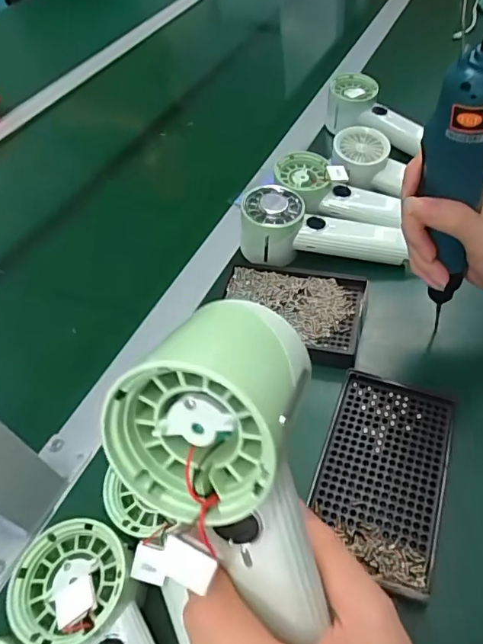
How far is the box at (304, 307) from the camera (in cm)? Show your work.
Opposite edges: (224, 297), (364, 319)
Real size ≈ 13.4 cm
Size in the image = sqrt((364 - 224)^2 + (319 - 297)^2) = 142 px
Focal length ≈ 480 px
Distance from the camera = focal length * real size / size in the image = 480 * 13.4 / 142 = 45.3 cm
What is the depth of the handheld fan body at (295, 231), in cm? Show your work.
Opposite edges: (239, 229), (400, 230)
Real size ≈ 16.9 cm
Size in the image = sqrt((400 - 239)^2 + (230 - 229)^2) = 161 px
Distance from the camera = focal length * real size / size in the image = 480 * 16.9 / 161 = 50.4 cm
